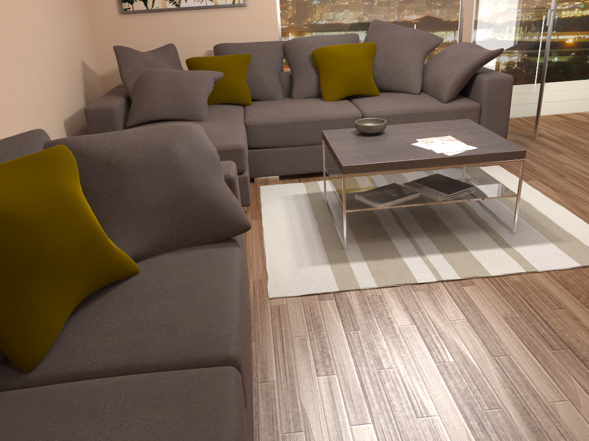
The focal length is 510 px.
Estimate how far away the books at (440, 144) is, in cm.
322.9
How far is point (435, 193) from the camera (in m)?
3.34
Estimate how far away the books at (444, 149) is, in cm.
321.6
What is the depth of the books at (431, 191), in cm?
335.2
